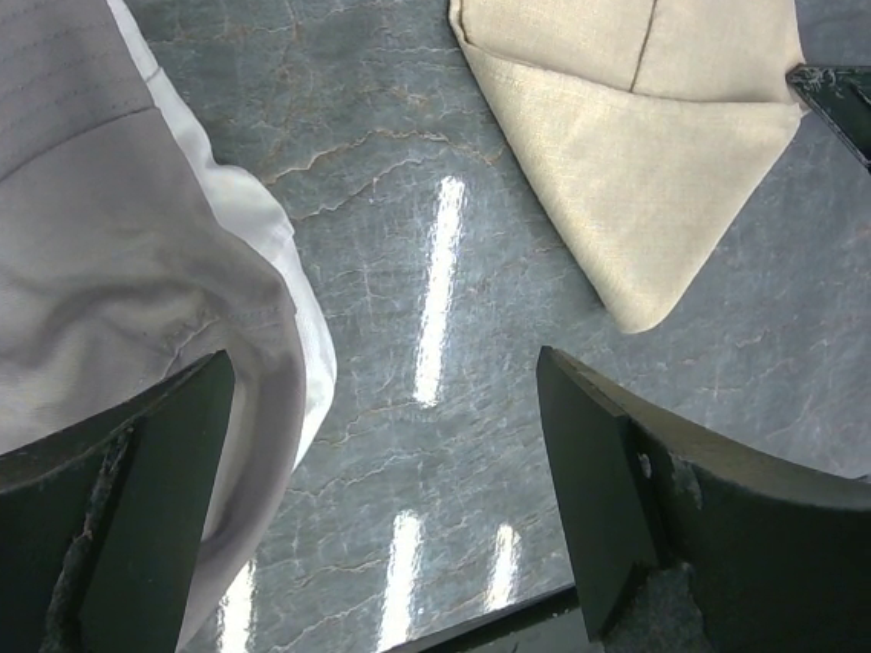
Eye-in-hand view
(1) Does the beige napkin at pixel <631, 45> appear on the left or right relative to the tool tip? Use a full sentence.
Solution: Compared with the jaws, the beige napkin is off to the right.
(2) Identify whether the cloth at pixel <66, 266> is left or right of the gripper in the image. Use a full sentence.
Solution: From the hand's current position, the cloth at pixel <66, 266> is to the left.
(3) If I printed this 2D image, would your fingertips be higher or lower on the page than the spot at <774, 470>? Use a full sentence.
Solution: The fingertips are higher in the 2D image.
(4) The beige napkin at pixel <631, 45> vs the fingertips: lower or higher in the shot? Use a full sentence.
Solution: In the shot, the beige napkin at pixel <631, 45> appears higher than the fingertips.
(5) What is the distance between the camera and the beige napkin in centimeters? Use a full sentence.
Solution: The camera is separated from the beige napkin by 33.1 centimetres.
